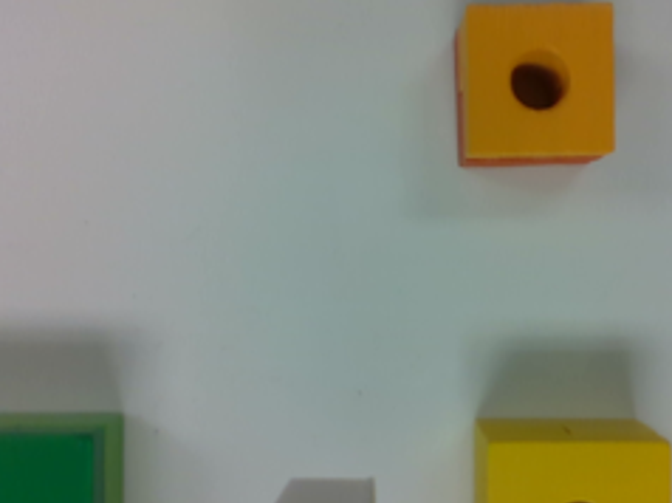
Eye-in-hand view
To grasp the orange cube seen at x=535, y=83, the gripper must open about 4.2 cm.
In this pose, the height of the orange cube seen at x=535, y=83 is 3.0 cm.
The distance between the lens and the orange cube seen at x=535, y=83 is 24.8 cm.
